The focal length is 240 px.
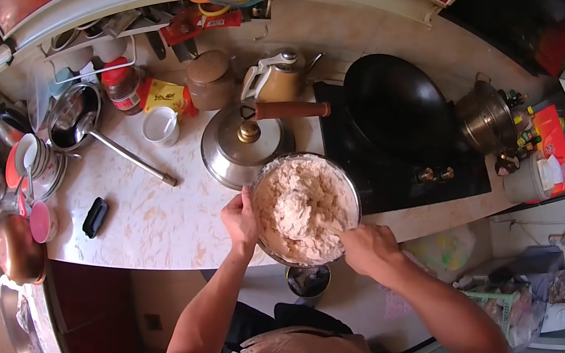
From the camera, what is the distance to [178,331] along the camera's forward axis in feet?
0.929

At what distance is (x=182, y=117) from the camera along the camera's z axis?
23.14 inches

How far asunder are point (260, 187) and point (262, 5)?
36.4cm

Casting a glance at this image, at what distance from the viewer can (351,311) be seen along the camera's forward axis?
1043 mm

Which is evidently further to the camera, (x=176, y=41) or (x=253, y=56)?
(x=253, y=56)

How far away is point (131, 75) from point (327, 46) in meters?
0.536

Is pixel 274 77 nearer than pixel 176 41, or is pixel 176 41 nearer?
pixel 176 41

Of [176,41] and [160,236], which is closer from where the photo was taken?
[176,41]

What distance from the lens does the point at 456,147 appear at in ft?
2.050

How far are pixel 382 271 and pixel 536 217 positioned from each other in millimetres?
1209

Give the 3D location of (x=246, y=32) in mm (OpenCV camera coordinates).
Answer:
(-105, -382, 555)

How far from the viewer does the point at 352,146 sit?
0.617 m

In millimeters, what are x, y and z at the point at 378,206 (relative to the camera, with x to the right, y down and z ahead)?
(305, 97, 722)

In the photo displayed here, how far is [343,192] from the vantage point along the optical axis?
52.5 cm

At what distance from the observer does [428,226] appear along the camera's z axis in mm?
575

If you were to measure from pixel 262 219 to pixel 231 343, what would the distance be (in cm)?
29.7

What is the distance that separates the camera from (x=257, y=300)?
1160 millimetres

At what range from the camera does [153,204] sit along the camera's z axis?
0.530 m

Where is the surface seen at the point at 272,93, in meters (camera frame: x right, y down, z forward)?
(-0.027, -0.211, 0.587)

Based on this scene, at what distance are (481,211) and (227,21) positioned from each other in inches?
35.02

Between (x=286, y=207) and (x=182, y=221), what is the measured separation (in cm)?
26.3
